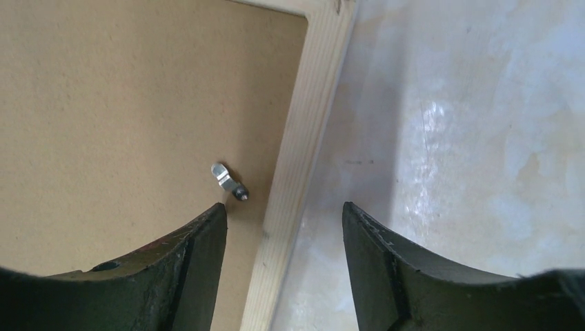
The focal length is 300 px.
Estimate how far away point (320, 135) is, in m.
0.141
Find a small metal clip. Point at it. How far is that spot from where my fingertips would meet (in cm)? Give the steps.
Where the fingertips would meet: pixel (284, 208), depth ≈ 14.9 cm
Small metal clip: pixel (232, 186), depth ≈ 15.8 cm
Ahead = object depth - fingertip depth = 15.8 - 14.9 = 0.9 cm
Right of the fingertips ≈ -2.8 cm
Down from the fingertips ≈ -1.0 cm
Straight-line distance = √(ahead² + right² + down²) = √(0.9² + (-2.8)² + (-1.0)²) = 3.1 cm
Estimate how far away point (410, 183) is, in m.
0.140
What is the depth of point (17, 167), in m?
0.186
